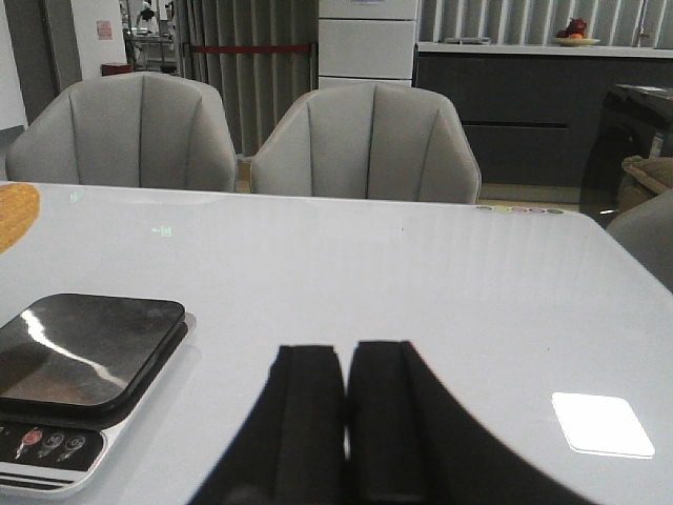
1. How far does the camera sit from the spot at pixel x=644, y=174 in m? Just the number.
1.539
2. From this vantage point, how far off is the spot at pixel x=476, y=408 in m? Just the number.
0.405
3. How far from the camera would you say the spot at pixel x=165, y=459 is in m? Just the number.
0.347
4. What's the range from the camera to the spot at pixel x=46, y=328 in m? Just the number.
0.424
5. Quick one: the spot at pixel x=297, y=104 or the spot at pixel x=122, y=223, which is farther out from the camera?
spot at pixel x=297, y=104
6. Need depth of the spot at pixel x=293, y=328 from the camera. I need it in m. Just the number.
0.505
